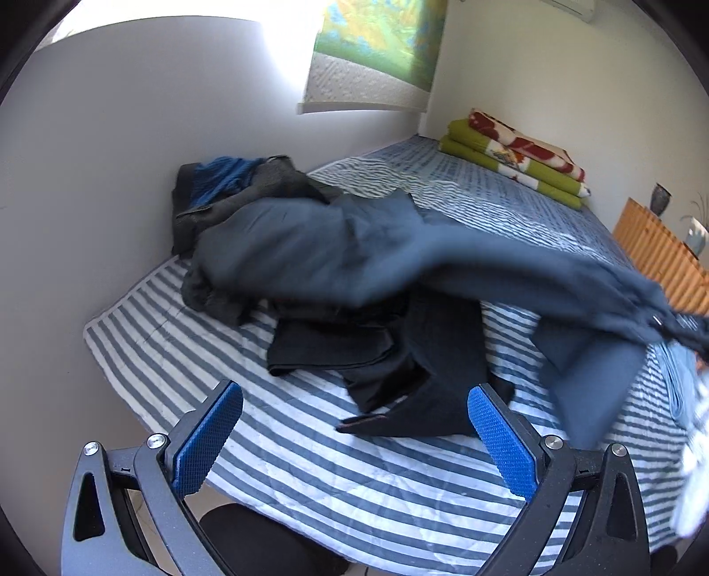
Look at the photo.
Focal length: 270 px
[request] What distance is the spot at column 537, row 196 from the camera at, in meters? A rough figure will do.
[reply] 1.11 m
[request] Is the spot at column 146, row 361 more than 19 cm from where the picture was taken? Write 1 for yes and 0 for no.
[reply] 1
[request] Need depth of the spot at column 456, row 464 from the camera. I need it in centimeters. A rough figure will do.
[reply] 23 cm
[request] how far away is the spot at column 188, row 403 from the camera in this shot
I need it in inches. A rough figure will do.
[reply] 9 in
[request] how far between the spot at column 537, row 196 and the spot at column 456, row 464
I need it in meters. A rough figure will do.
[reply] 1.41 m
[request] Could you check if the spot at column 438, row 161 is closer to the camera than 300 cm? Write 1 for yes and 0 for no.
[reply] 1
